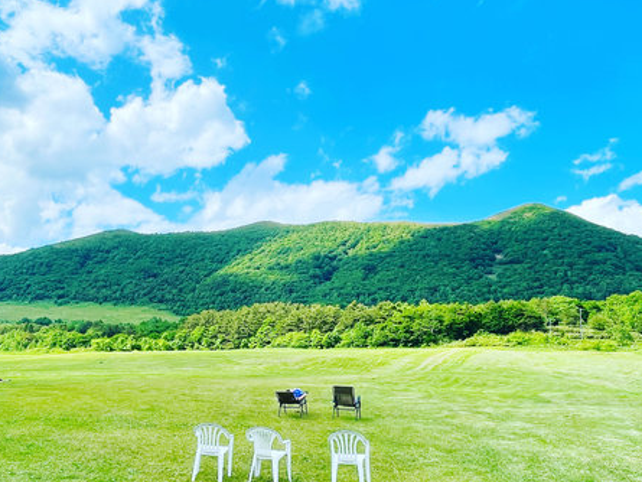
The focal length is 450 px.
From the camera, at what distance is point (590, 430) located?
14.7 m

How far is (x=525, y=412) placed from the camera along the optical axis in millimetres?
18503

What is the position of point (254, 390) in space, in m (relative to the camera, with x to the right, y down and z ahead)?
(-3.50, 7.99, 23.83)

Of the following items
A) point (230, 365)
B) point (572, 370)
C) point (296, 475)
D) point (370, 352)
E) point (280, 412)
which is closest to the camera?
point (296, 475)

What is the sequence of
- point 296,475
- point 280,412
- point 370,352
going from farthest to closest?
point 370,352 > point 280,412 > point 296,475

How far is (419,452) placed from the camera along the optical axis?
1174 centimetres

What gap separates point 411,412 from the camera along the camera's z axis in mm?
17986

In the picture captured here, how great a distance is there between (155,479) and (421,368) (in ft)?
127

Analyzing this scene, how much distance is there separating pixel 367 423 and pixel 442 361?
36.8 m

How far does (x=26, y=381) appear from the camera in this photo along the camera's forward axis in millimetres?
26811

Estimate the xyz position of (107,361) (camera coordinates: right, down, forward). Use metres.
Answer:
(-24.76, 14.18, 52.36)

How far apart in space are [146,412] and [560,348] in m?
67.0

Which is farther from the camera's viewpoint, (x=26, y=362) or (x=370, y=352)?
(x=370, y=352)

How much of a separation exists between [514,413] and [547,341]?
66.6 m

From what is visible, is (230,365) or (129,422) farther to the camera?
(230,365)

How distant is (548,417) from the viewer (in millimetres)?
17028

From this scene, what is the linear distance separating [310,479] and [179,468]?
3.00 meters

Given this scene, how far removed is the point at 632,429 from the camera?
14.9 m

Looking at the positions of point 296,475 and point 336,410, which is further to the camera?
point 336,410

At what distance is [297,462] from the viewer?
10761 mm

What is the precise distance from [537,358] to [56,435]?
47857 millimetres

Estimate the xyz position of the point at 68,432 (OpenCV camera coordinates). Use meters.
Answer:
(-7.18, 5.49, 12.80)

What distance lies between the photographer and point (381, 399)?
2217 centimetres
